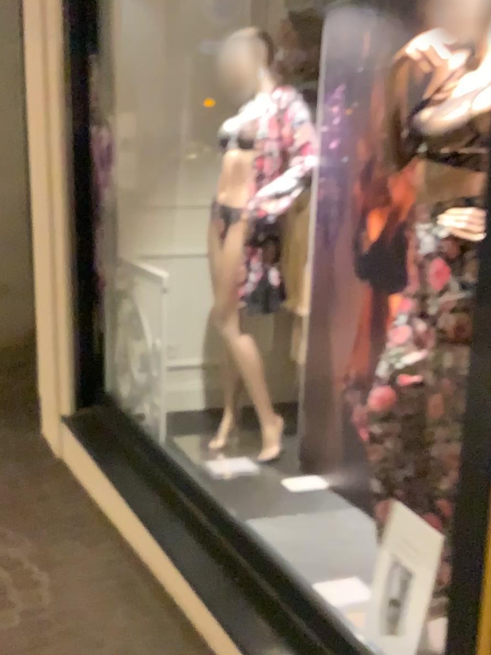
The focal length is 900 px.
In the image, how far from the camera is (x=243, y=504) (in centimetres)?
337

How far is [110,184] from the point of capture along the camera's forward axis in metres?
4.22

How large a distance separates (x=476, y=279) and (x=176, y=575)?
1.48 meters

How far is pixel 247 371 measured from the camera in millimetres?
3916

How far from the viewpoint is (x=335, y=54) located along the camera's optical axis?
11.2ft

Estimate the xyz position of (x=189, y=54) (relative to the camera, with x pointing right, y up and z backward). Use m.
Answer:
(-0.26, 1.26, -4.23)

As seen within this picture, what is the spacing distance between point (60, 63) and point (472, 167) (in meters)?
2.67

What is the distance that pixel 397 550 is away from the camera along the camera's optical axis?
7.76 feet

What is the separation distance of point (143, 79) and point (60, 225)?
31.9 inches

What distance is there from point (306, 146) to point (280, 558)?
1627 millimetres

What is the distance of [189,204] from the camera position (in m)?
4.38

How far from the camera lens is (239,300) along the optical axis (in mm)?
3823

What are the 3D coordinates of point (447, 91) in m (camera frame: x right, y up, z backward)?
(0.49, 0.57, -2.27)

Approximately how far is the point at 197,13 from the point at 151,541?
2.43 m

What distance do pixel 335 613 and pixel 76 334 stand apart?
2516 mm

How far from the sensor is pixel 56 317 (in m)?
4.52

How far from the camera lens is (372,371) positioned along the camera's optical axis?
7.96 feet

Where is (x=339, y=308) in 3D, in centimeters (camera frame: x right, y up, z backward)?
(36, 7, -349)
